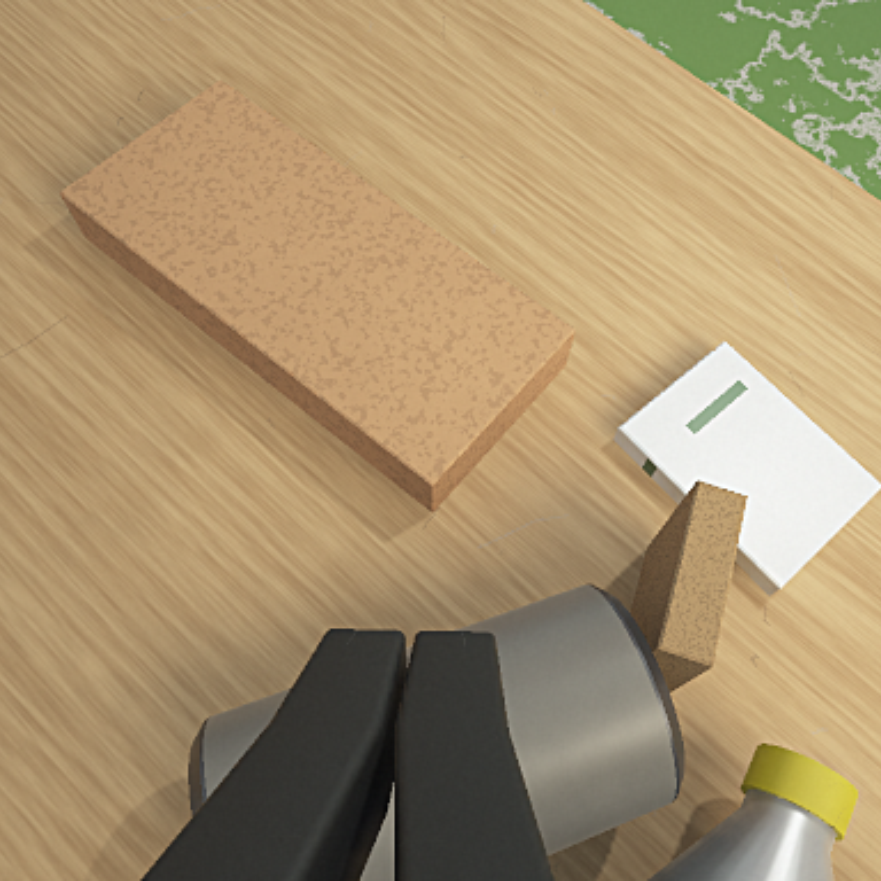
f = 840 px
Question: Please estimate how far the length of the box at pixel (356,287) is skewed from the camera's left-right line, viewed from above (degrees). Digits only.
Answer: 40

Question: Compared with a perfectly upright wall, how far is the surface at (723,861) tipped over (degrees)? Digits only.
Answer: 35

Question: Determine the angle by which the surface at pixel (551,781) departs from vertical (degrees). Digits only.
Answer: 61

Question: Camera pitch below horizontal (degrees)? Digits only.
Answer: 65

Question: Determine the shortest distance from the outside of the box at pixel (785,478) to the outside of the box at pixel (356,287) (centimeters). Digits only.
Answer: 3

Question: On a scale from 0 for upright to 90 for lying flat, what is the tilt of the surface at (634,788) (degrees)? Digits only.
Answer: 40

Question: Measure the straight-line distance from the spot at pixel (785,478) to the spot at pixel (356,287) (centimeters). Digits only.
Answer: 17

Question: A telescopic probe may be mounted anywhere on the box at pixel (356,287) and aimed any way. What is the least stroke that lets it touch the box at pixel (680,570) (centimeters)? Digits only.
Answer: 7

